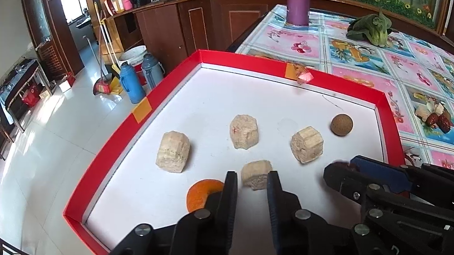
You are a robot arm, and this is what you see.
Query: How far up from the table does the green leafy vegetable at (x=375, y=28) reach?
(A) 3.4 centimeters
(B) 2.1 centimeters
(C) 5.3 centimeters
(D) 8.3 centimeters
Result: D
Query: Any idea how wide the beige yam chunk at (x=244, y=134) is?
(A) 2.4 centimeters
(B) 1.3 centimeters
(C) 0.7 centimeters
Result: A
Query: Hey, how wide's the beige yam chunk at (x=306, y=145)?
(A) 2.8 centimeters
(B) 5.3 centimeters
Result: A
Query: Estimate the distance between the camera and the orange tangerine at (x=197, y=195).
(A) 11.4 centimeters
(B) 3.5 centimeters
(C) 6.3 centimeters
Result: A
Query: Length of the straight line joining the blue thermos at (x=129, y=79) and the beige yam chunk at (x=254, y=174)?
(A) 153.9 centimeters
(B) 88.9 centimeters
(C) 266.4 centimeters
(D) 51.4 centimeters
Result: A
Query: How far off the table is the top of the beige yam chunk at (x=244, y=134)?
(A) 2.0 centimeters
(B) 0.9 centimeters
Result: A
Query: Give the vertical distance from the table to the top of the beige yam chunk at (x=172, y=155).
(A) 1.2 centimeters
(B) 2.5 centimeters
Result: B
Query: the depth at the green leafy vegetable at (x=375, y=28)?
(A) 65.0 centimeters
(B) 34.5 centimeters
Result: B
